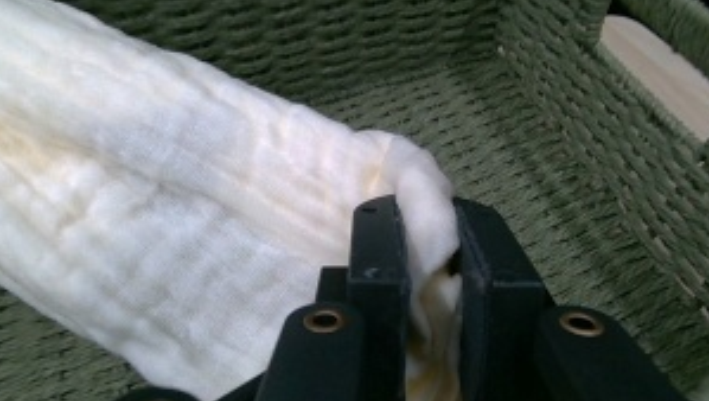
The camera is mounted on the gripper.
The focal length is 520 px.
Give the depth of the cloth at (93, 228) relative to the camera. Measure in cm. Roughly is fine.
10 cm
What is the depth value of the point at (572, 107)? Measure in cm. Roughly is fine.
29 cm
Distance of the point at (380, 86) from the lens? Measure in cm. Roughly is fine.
35 cm
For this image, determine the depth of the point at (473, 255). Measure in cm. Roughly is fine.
8 cm
